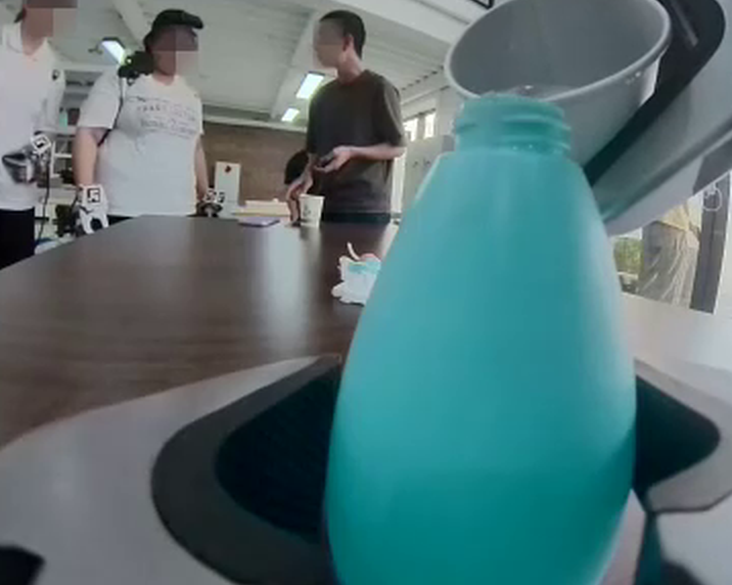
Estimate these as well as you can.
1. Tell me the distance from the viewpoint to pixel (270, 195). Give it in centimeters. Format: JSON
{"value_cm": 656.9}
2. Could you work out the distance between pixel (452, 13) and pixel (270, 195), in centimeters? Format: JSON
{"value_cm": 538.1}
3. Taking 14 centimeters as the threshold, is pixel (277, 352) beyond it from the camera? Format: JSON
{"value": true}
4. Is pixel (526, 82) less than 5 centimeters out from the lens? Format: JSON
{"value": false}
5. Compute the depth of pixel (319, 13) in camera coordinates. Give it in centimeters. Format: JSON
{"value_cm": 204.3}
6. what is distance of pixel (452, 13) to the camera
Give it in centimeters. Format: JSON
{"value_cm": 194.8}
